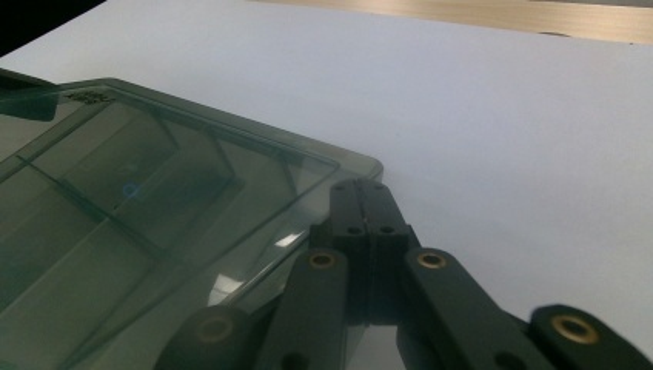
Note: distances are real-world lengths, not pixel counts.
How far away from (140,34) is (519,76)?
37.7 centimetres

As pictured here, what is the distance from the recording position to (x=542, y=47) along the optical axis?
0.24 m

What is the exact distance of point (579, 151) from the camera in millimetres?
179

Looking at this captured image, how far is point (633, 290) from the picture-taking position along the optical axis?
5.20 inches

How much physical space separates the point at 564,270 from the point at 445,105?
0.12 m

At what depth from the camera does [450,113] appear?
213mm

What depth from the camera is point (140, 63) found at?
0.32m

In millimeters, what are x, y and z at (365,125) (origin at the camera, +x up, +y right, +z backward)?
(39, 26, -218)

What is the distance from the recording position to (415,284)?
0.07 meters

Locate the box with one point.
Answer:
(139,232)

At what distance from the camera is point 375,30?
0.29 m

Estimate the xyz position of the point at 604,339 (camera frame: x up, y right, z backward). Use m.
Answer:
(-0.024, 0.043, -0.051)

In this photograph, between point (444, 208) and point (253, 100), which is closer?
point (444, 208)

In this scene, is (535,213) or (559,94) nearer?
(535,213)

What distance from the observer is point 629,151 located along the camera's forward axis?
0.570ft

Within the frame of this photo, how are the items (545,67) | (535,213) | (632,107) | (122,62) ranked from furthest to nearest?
(122,62) → (545,67) → (632,107) → (535,213)

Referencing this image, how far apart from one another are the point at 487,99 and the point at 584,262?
11.6 cm

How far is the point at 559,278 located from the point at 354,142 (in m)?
0.12
